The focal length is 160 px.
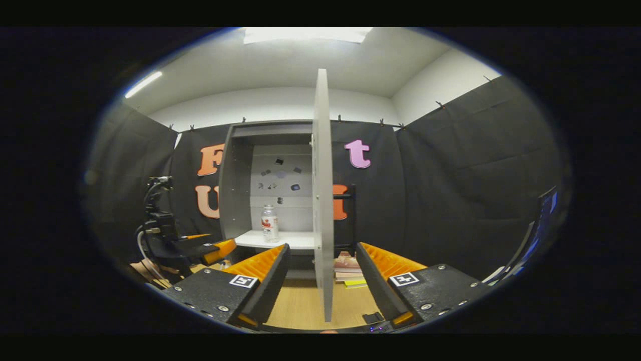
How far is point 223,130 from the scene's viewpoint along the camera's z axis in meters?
0.55

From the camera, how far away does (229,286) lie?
0.176 ft

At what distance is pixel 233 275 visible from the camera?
65 mm

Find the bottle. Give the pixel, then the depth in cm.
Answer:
(269, 223), 29.6 cm

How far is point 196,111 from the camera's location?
2.968 ft

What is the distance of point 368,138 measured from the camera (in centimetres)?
56.2

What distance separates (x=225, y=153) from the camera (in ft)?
0.86

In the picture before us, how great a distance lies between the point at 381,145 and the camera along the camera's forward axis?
565 mm

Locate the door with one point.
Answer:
(323, 200)

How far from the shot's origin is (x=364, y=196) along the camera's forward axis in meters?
0.55
